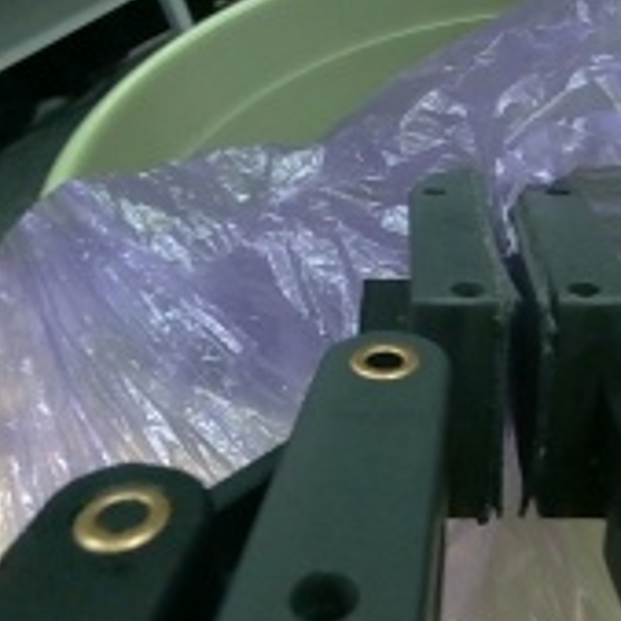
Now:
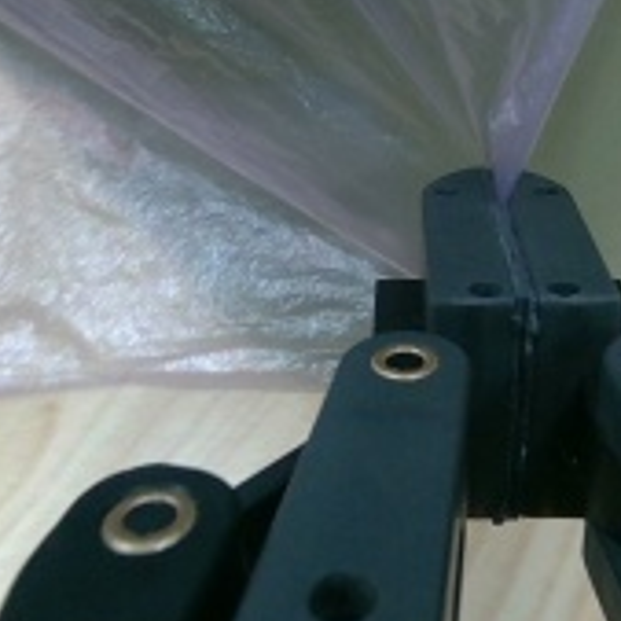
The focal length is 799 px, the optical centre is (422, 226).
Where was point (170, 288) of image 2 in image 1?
hidden
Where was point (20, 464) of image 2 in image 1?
out of view
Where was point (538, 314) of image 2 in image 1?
on the gripper
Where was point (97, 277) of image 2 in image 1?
hidden
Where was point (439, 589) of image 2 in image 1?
on the gripper
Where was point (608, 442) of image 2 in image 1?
on the gripper
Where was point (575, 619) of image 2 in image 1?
out of view
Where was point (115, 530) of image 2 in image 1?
on the gripper
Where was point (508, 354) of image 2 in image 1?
on the gripper
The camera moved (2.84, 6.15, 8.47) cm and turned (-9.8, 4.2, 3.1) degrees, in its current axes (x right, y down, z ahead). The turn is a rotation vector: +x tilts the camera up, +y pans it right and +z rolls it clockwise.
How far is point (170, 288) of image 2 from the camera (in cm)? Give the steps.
Same point in image 1: hidden, so can't triangulate
Depth ≈ 23.5 cm
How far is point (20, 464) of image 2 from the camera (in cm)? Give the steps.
Same point in image 1: out of view, so can't triangulate
Depth ≈ 22.5 cm
